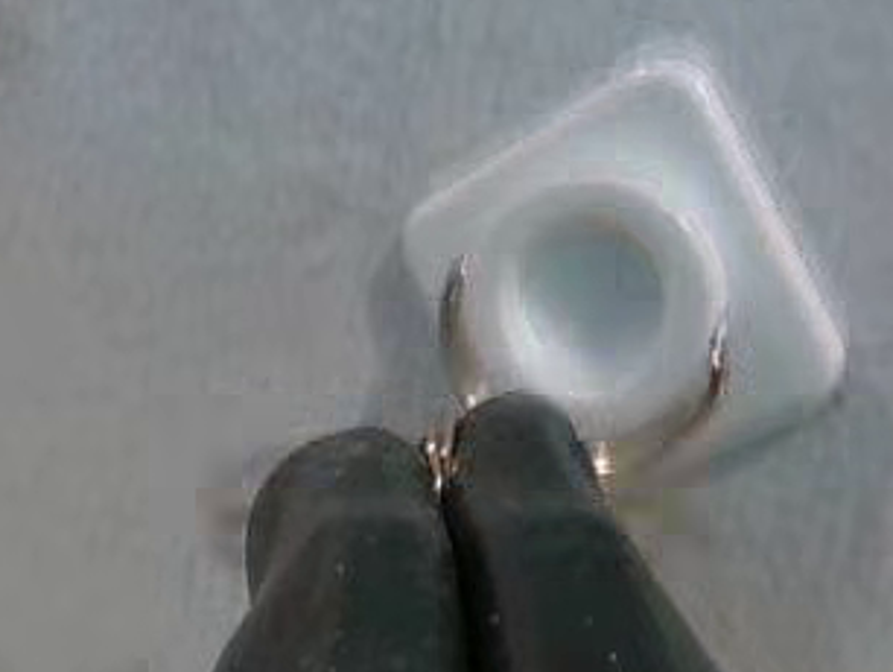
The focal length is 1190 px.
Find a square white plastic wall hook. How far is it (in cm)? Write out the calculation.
Pixel: (617, 243)
Edge pixels: (540, 124), (706, 456)
Span in the image = √((706 − 540)² + (456 − 124)²) = 371 px
True span ≈ 4.1 cm
Depth = focal length × true span / span in the image = 1190 × 4.1 / 371 = 13.2 cm
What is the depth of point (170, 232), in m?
0.171
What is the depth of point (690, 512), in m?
0.133
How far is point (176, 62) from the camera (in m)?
0.165
